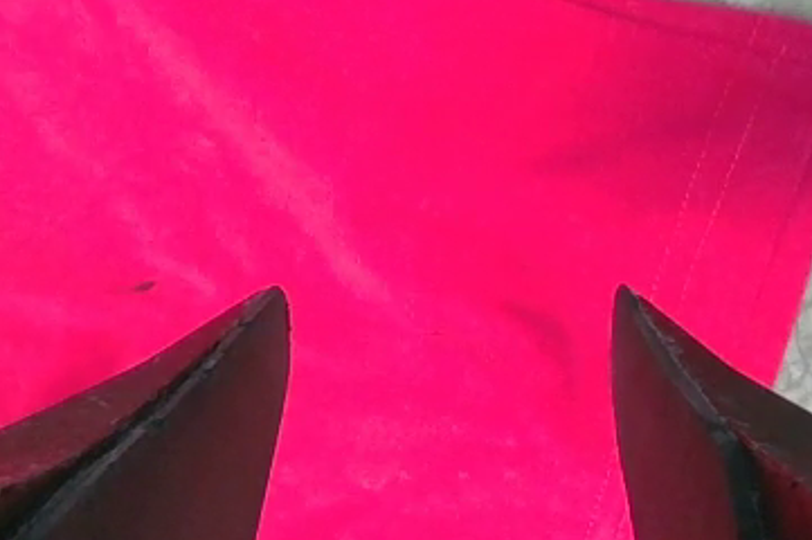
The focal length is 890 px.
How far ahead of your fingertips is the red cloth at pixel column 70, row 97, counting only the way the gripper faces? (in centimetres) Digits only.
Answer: 6.4
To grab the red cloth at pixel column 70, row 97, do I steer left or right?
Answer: left
